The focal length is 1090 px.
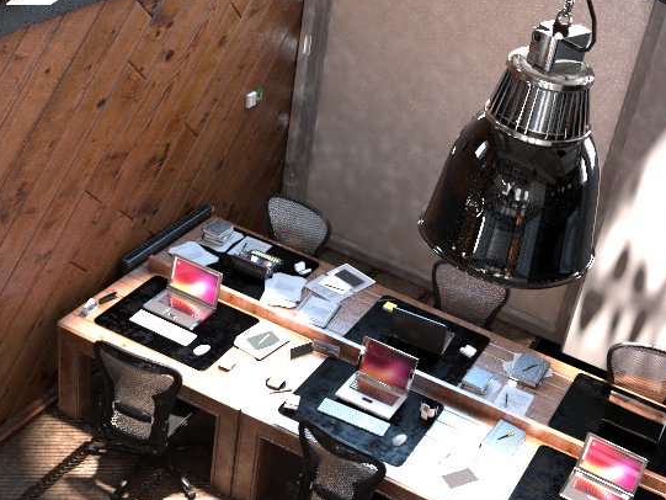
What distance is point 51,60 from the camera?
6.30m

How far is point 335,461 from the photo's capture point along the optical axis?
6120 millimetres

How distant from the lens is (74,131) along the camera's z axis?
6.72 m

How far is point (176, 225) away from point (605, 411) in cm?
335

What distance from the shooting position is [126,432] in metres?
7.39

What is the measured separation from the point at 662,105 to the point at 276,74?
305 cm

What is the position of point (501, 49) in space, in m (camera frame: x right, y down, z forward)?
(1.26, -1.49, 8.10)

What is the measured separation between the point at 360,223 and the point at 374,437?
3.19 metres

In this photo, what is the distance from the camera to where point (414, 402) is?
6.86 metres

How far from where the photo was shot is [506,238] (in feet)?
8.21

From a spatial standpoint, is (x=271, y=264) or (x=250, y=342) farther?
(x=271, y=264)

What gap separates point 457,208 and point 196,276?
497 cm

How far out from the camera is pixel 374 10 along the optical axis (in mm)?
8491

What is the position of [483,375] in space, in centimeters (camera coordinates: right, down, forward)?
(98, 81, 703)

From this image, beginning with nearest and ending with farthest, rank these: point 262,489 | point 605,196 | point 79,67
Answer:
point 79,67 → point 262,489 → point 605,196

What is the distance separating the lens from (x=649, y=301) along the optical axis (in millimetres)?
7984

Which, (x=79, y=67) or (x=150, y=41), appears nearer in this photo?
(x=79, y=67)

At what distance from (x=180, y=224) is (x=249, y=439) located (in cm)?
205

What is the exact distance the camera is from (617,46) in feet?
25.1

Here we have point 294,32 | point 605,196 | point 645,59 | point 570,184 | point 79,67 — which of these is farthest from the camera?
point 294,32

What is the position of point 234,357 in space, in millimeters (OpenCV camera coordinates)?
(-613, 677, 6932)

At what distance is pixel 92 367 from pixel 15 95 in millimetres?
2348

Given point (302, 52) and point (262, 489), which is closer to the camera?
point (262, 489)
